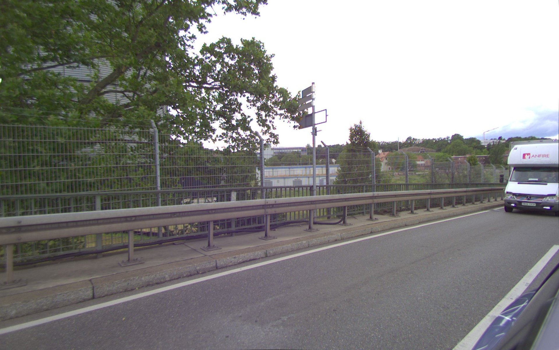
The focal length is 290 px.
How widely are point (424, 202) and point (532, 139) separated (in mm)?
6441

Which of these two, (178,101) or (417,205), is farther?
(417,205)

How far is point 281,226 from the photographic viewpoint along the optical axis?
2909 cm

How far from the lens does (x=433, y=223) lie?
8.78 metres

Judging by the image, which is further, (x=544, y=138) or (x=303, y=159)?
(x=544, y=138)

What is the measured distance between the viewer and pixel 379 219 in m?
8.48

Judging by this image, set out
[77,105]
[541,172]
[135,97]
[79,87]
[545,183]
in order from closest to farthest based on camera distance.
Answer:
[77,105] < [79,87] < [135,97] < [545,183] < [541,172]

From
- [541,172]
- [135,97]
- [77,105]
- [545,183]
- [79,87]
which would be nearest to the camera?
[77,105]

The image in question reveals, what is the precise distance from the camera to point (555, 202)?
11.3 metres

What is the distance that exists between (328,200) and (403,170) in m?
5.16

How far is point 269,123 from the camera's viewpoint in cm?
1086

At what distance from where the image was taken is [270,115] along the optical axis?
40.4 ft

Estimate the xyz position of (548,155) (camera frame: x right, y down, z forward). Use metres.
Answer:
(11.59, -0.66, 12.28)

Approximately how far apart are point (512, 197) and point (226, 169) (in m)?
12.2

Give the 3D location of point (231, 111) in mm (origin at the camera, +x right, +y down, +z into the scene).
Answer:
(-1390, -1829, 9140)

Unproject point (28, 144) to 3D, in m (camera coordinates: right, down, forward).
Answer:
(-4.43, -0.46, 5.18)

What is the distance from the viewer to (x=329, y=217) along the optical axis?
8.74 meters

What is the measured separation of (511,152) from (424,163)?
4488mm

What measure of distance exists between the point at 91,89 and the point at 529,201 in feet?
52.7

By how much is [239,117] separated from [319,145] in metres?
3.43

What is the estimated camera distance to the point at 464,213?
11403 millimetres

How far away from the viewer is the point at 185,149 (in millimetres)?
6679

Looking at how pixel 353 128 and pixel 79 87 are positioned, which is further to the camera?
pixel 353 128
